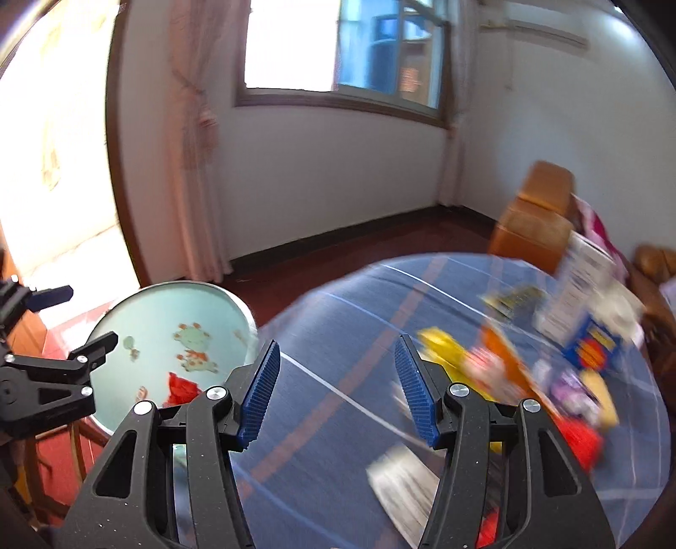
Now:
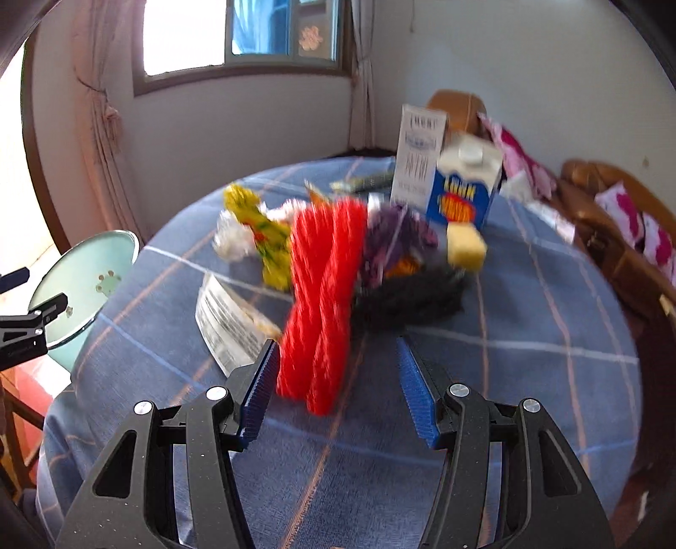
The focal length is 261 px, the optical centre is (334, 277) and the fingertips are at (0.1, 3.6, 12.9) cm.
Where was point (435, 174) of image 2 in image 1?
[587, 318]
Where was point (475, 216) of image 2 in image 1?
[605, 364]
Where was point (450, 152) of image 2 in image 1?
[605, 300]
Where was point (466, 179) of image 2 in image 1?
[612, 332]
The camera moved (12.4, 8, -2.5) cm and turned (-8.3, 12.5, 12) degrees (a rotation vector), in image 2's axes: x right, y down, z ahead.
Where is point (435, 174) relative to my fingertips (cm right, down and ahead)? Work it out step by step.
Match in image 1: (587, 318)
Lens distortion: too large to triangulate
Estimated depth ≈ 26.8 cm
Right of the camera ≈ 11.7 cm
Down from the camera ≈ -11.8 cm
Offset = (right, down, depth) − fingertips = (11.7, -11.8, 26.8) − (0.1, 3.6, 12.9) = (11.6, -15.4, 13.9) cm
Would closing now pinch that exact spot? no
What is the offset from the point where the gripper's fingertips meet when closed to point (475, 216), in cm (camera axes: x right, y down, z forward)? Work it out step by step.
Match in image 1: (605, 364)
Lens distortion: too large to triangulate
Estimated depth ≈ 26.2 cm
Right of the camera ≈ 16.2 cm
Down from the camera ≈ -7.0 cm
Offset = (right, down, depth) − fingertips = (16.2, -7.0, 26.2) − (0.1, 3.6, 12.9) = (16.1, -10.6, 13.3) cm
Would closing now pinch that exact spot? no
